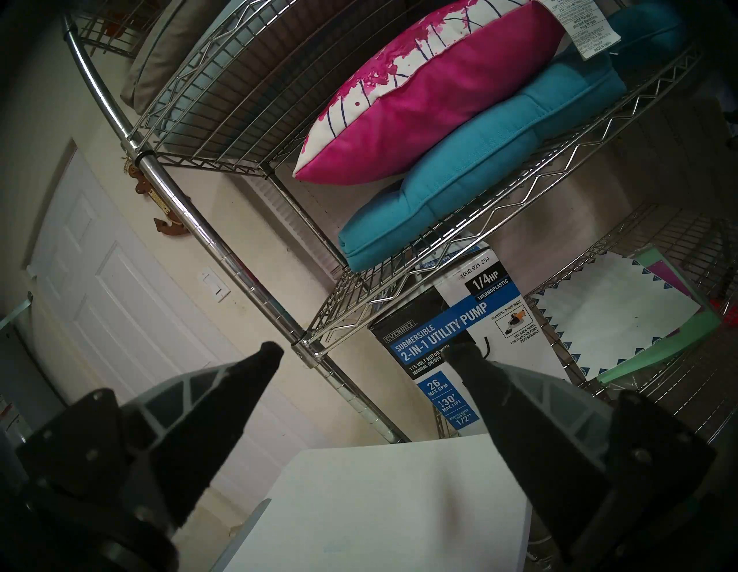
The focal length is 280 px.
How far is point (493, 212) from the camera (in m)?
0.300
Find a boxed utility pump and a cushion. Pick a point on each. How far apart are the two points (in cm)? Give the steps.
Boxed utility pump: at (475, 304), depth ≈ 37.6 cm
Cushion: at (470, 54), depth ≈ 29.3 cm
Gap across the image ≈ 30.3 cm
Depth gap = 37.6 - 29.3 = 8.3 cm
Straight-line distance = √(gap across the image² + depth gap²) = √(30.3² + 8.3²) = 31.4 cm
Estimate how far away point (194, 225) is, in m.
0.335
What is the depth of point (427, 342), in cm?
40.1
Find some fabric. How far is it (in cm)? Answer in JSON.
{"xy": [160, 70], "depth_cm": 33.1}
